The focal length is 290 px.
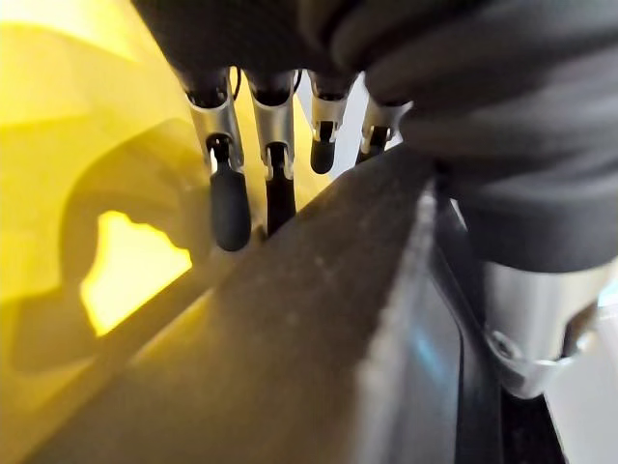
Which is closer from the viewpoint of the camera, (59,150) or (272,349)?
(272,349)

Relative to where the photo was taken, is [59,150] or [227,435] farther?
[59,150]

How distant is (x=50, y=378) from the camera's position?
0.093 m

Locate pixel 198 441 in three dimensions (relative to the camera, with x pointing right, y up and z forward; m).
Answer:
(-0.027, -0.046, 0.067)

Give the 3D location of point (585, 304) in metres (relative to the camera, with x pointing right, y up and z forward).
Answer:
(0.079, -0.019, 0.086)

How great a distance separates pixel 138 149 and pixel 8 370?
10.3 centimetres

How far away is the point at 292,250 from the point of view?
4.16 inches

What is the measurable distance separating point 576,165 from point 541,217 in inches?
0.52

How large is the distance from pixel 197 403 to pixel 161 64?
0.180 m

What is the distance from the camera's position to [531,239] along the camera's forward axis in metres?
0.076

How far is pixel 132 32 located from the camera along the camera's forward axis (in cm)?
15.7

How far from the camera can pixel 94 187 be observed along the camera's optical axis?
0.124m

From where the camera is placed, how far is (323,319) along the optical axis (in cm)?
7.3

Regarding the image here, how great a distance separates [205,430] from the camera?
68 mm

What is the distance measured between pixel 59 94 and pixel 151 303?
96mm

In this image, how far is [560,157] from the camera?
6.4 cm

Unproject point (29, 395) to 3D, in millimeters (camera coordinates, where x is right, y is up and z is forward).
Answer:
(-89, -48, 89)

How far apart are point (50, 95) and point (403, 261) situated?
154 mm

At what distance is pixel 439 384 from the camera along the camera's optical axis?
8.2 cm

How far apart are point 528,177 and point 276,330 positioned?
7.3cm

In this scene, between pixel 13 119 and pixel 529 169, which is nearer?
pixel 529 169
